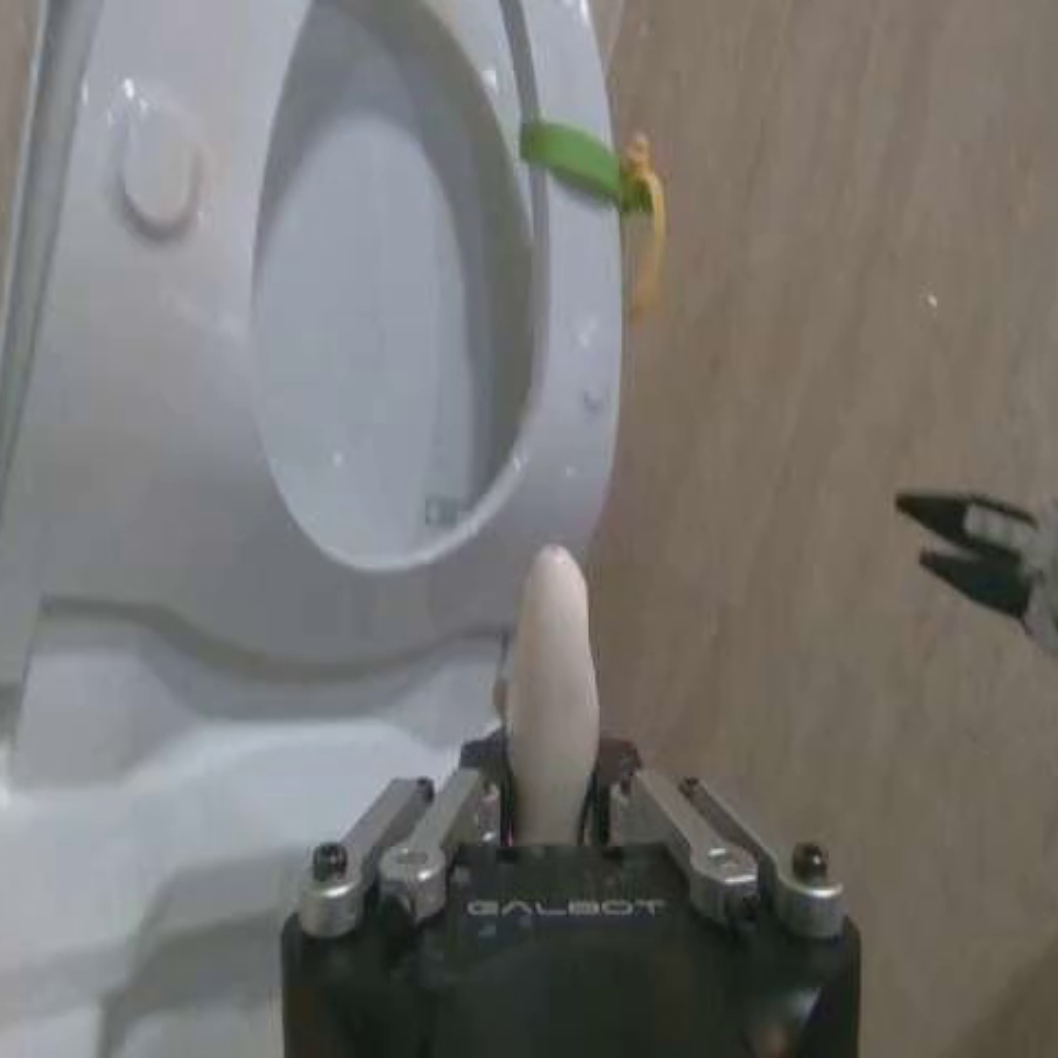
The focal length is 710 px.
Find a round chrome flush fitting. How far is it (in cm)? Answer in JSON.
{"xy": [157, 164], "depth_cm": 30.2}
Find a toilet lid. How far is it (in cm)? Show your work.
Location: (305, 391)
Edges: (5, 341), (618, 341)
Apparent size = 618 - 5 = 613 px
Real size ~ 35.9 cm
Depth = focal length * real size / apparent size = 710 * 35.9 / 613 = 41.6 cm
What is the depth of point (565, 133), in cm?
46.0
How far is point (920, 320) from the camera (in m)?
0.661
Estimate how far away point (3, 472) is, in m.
0.303
